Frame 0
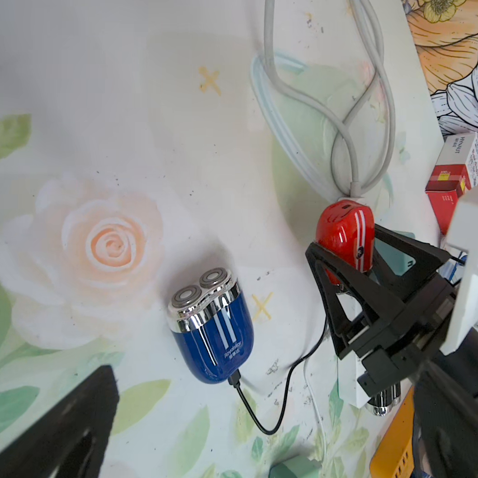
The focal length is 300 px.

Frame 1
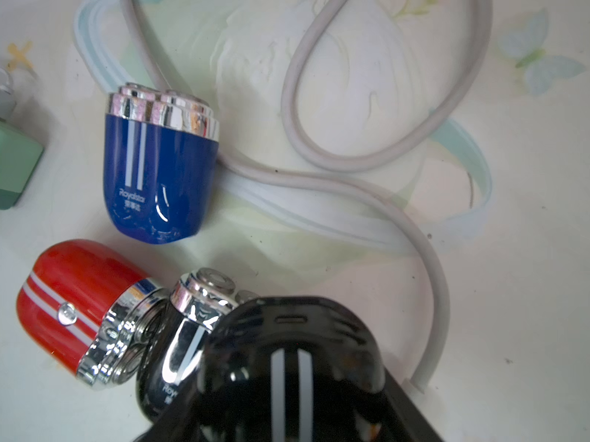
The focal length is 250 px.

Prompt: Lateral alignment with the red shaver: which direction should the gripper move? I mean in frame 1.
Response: left

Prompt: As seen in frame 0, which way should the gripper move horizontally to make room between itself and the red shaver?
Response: left

